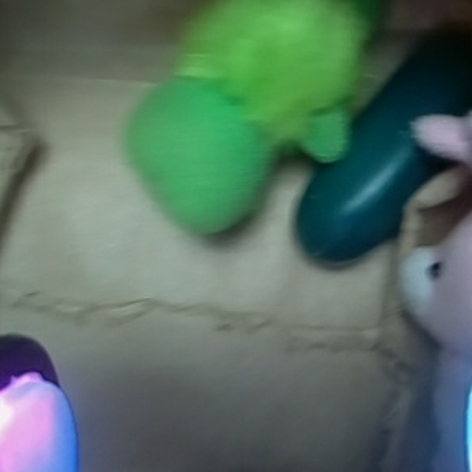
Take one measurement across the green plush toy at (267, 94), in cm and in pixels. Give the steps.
Real size ≈ 3.9 cm
Edges: (209, 4), (303, 150)
Size in pixels = √((303 − 209)² + (150 − 4)²) = 174 px
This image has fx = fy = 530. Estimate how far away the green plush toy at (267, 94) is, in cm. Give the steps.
Depth = focal length × real size ÷ size in pixels = 530 × 3.9 ÷ 174 = 11.9 cm
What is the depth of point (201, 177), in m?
0.111
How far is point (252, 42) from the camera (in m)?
0.110
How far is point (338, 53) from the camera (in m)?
0.111
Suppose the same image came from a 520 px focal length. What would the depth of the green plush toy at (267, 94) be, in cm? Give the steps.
Depth = focal length × real size ÷ size in pixels = 520 × 3.9 ÷ 174 = 11.7 cm
